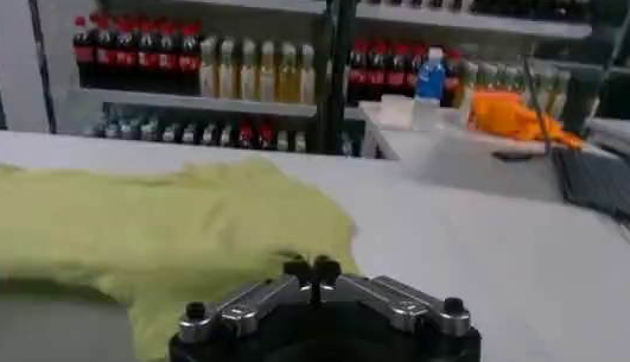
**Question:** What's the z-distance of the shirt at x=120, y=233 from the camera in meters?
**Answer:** About 0.45m

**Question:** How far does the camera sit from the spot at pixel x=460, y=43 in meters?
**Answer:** About 1.71m

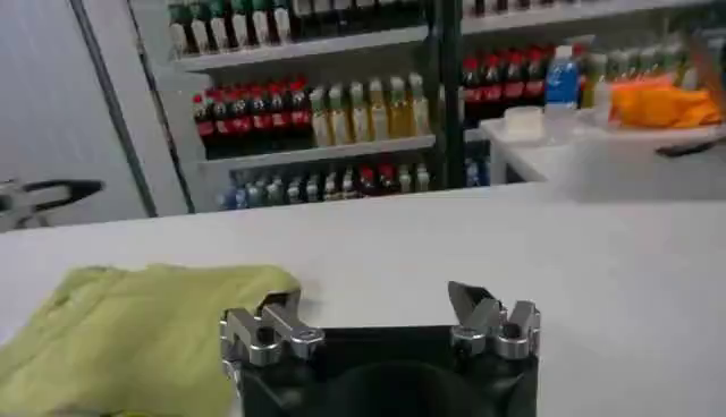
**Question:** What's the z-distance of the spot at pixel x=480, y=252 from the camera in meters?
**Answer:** About 0.47m

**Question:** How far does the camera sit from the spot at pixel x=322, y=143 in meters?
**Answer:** About 1.38m

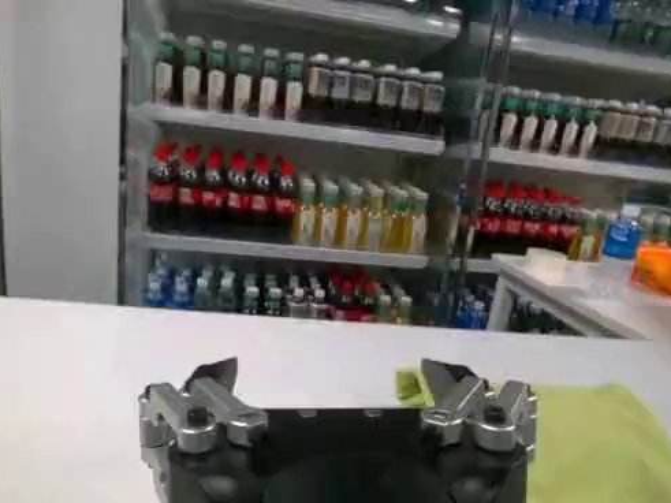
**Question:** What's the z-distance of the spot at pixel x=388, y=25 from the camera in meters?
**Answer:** About 1.34m

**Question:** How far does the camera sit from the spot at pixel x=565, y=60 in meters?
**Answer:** About 1.51m

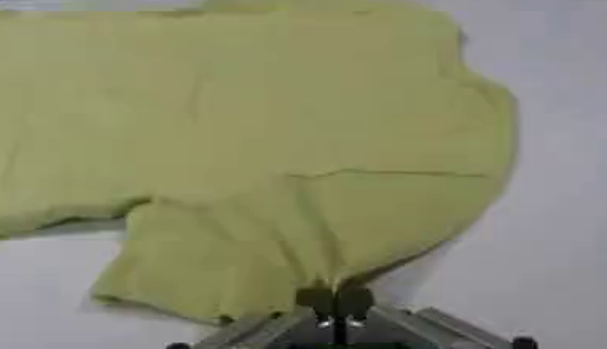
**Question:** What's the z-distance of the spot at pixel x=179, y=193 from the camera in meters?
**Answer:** About 0.32m

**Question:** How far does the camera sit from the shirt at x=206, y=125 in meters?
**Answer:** About 0.38m

